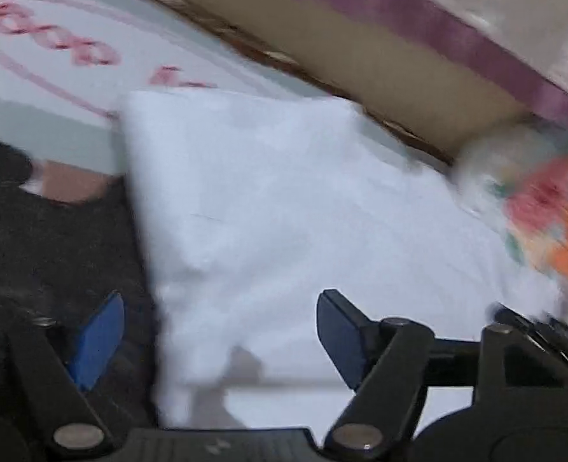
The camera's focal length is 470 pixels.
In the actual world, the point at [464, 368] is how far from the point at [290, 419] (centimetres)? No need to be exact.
14 cm
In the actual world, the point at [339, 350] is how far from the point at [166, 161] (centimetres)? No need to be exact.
13 cm
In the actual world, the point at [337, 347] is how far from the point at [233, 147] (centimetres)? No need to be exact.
17 cm
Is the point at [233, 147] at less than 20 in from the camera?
Yep
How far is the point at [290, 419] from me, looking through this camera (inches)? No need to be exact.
9 in
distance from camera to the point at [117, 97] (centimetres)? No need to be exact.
25 cm
